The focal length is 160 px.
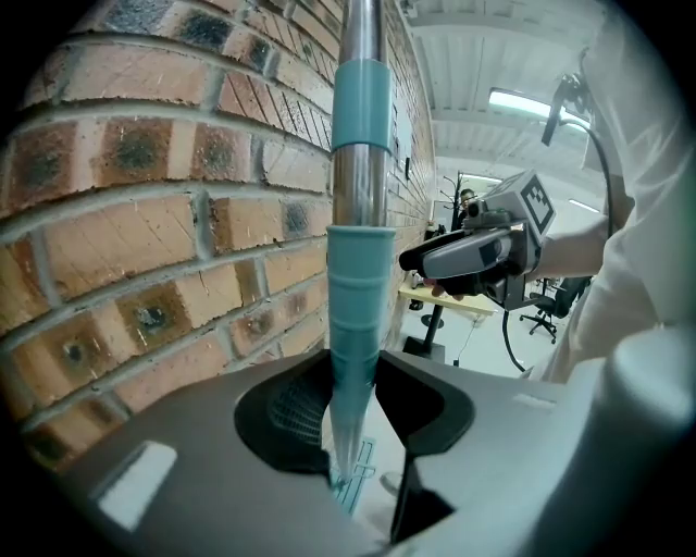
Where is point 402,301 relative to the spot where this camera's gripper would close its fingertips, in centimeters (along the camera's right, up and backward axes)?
(45.6, -18.5, -125.4)

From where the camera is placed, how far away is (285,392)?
5.3 centimetres

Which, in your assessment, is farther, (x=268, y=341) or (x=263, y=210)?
(x=268, y=341)

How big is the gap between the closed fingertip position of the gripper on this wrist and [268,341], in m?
0.136

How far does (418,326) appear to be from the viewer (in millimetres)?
1845

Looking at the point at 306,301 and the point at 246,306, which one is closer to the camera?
the point at 246,306

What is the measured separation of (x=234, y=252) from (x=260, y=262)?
31mm

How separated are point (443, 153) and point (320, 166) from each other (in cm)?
420.9

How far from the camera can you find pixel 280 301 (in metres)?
0.194

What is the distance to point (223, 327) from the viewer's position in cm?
13.2

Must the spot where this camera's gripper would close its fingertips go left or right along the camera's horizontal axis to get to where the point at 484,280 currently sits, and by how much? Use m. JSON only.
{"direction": "right", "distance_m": 0.166}

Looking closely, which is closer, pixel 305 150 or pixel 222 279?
pixel 222 279

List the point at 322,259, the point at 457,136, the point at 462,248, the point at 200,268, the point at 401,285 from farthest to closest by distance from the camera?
1. the point at 457,136
2. the point at 401,285
3. the point at 322,259
4. the point at 462,248
5. the point at 200,268

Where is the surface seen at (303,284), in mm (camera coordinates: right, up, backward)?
(-65, -15, -229)

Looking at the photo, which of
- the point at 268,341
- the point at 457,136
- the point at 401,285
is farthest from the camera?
the point at 457,136

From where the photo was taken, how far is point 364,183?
0.055 m

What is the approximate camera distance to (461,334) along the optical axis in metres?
1.692

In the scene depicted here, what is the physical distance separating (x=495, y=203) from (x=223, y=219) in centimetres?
28.8

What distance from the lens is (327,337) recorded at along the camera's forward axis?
32.6 centimetres

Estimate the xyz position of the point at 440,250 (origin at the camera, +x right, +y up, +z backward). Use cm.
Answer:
(8.6, 2.2, -14.1)

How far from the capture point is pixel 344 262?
64 millimetres

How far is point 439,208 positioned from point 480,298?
301.0 centimetres

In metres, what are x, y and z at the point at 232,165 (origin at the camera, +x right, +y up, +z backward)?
(-0.100, 0.093, -0.108)

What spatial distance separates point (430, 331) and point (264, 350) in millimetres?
1439

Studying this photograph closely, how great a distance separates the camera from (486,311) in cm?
78.3

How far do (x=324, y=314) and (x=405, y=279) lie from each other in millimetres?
1006

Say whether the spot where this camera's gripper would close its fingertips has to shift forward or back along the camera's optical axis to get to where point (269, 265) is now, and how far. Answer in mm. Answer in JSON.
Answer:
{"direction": "forward", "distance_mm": 61}
